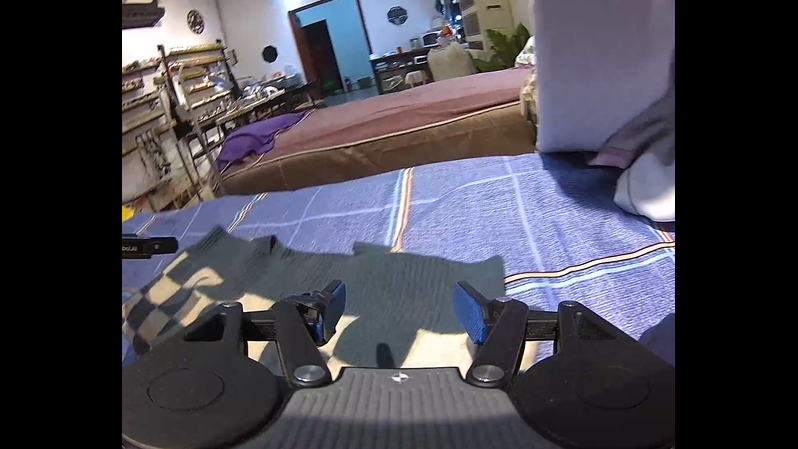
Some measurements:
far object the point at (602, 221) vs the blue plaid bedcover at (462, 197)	blue plaid bedcover at (462, 197)
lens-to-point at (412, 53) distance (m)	4.17
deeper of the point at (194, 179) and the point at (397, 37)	point at (397, 37)
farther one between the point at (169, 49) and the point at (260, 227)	point at (169, 49)
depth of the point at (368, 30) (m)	4.13
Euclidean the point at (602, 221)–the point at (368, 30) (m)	4.99
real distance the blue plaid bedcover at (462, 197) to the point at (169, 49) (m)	4.55
